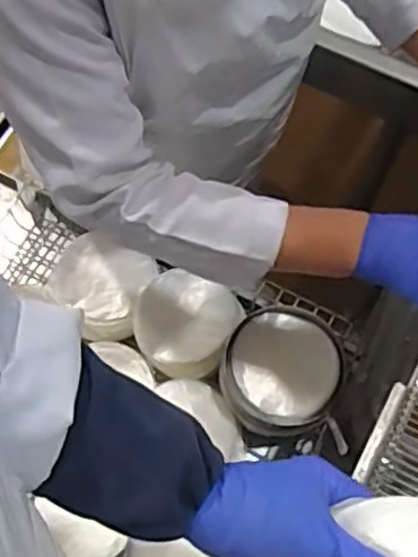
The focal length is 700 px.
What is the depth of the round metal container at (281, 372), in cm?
84.7
